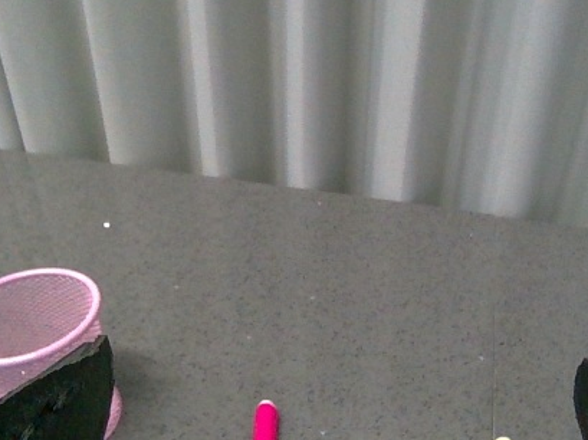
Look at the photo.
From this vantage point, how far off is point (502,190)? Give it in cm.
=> 64.4
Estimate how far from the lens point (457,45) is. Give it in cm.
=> 60.5
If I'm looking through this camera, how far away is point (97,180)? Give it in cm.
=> 72.7
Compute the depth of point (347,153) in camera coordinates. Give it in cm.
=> 70.1
